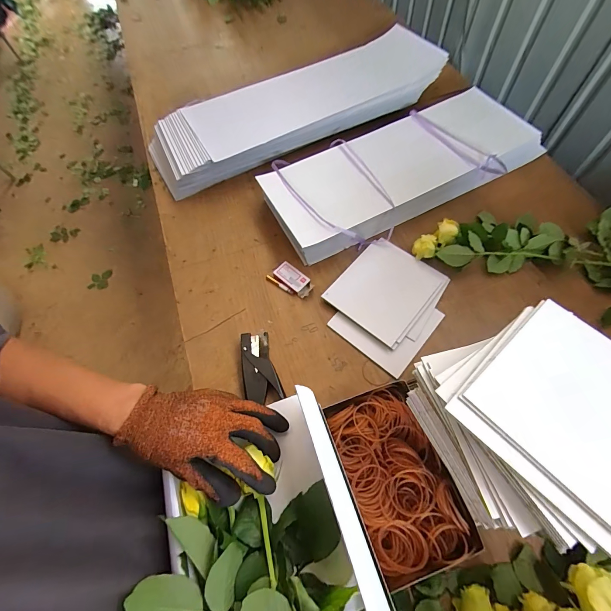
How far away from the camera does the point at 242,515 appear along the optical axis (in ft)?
1.05

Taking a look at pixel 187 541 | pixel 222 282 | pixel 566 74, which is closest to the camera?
pixel 187 541

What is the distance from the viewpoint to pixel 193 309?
0.60m

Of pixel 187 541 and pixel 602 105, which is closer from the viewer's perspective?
pixel 187 541

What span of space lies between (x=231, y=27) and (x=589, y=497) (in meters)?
1.58

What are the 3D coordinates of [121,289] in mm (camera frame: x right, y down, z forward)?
(-981, -85, 1659)

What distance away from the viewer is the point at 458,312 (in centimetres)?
58.7

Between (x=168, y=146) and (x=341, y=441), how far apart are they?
2.388 ft

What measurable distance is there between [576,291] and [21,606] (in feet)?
2.67

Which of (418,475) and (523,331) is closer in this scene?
(523,331)

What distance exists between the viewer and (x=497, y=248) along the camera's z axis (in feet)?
1.97

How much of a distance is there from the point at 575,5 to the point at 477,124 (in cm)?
36.1

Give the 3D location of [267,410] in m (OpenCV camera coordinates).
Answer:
(-0.043, 0.120, 0.352)

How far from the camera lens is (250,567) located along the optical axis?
30.0cm

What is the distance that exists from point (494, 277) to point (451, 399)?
1.360 feet

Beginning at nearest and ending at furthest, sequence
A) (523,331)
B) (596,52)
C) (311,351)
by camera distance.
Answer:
(523,331) → (311,351) → (596,52)

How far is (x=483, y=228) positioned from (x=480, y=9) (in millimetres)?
789

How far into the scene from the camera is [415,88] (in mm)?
753

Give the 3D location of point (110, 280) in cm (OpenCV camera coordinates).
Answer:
(-106.1, -13.4, 168.6)

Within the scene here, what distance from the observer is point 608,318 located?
21.85 inches

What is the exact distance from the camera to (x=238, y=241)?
68.7cm

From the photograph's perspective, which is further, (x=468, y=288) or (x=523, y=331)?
(x=468, y=288)

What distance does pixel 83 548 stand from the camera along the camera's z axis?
233mm
